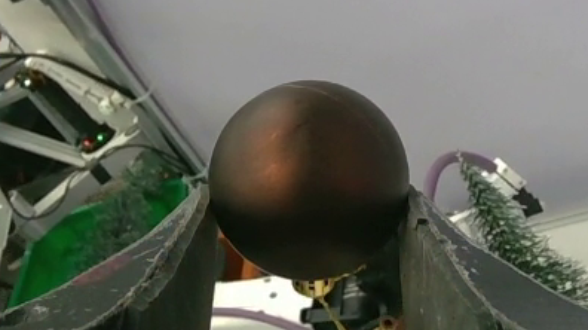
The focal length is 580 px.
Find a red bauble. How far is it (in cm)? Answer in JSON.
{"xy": [309, 179], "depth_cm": 11.9}
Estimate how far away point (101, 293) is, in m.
0.082
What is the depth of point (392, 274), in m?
0.428
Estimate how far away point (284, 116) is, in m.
0.125
